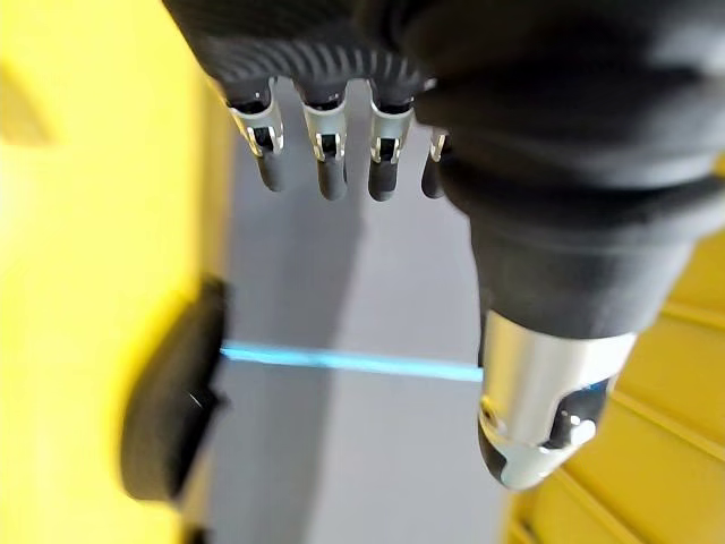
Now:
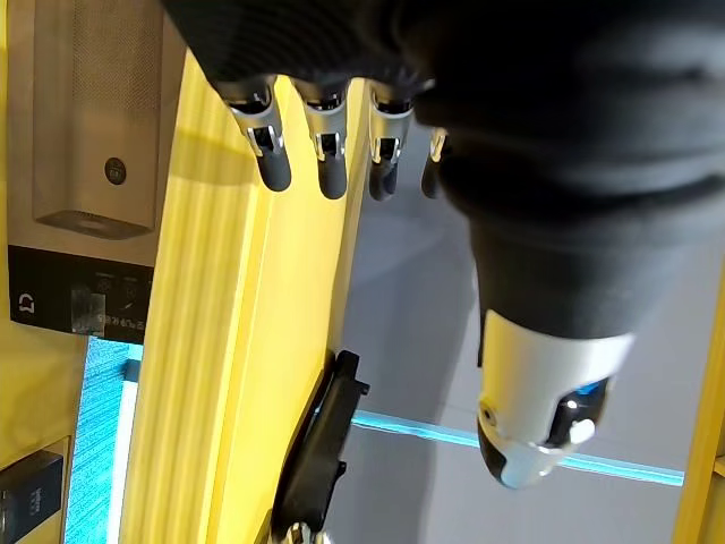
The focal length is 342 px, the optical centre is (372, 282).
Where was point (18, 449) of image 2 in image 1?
out of view
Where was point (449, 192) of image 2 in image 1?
on the gripper
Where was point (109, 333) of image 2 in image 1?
out of view
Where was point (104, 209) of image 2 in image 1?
out of view
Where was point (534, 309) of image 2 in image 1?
on the gripper
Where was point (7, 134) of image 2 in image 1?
out of view
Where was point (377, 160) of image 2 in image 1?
on the gripper
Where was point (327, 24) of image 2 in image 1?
on the gripper
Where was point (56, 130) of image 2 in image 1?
out of view
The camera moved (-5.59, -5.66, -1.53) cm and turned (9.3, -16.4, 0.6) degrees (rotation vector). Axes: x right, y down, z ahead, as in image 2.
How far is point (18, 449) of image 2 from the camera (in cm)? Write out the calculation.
In image 1: out of view, so can't triangulate
Estimated depth ~ 51.5 cm
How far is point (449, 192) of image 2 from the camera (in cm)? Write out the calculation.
In image 1: it moves with the camera, so can't triangulate
Estimated depth ~ 6.8 cm
